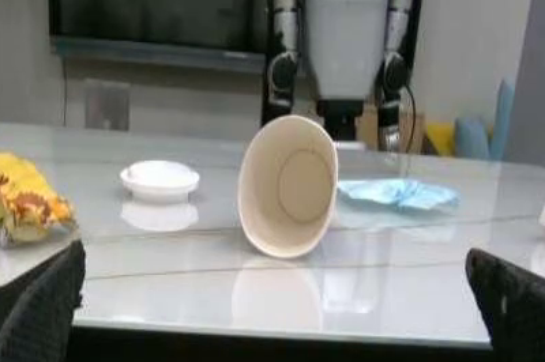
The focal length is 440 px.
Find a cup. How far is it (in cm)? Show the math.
Position in the image: (288, 183)
Edges: (238, 181), (334, 192)
Apparent size = √((334 − 238)² + (192 − 181)²) = 97 px
True size ≈ 8.2 cm
Distance from the camera = focal length × true size / apparent size = 440 × 8.2 / 97 = 37.2 cm
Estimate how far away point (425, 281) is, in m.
0.354
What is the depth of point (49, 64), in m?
2.460
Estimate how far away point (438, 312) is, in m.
0.307
